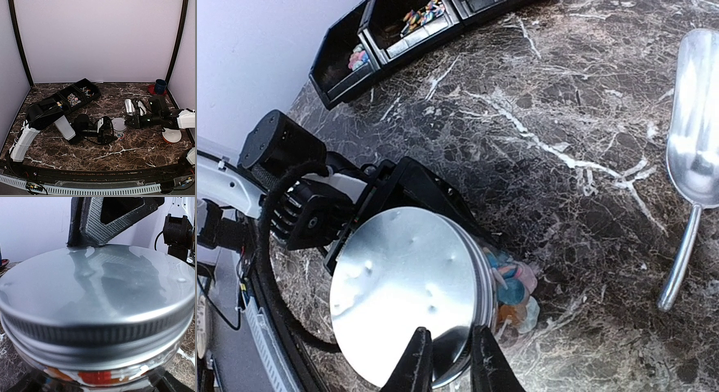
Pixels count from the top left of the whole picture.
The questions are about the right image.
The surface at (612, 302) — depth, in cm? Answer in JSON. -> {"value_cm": 15.0}
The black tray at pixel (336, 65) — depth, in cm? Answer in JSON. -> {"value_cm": 42.2}
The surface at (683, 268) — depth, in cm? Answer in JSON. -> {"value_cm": 11.8}
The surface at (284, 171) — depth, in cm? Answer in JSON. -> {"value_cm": 20.0}
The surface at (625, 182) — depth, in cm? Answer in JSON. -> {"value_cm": 17.0}
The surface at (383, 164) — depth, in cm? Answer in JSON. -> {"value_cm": 19.7}
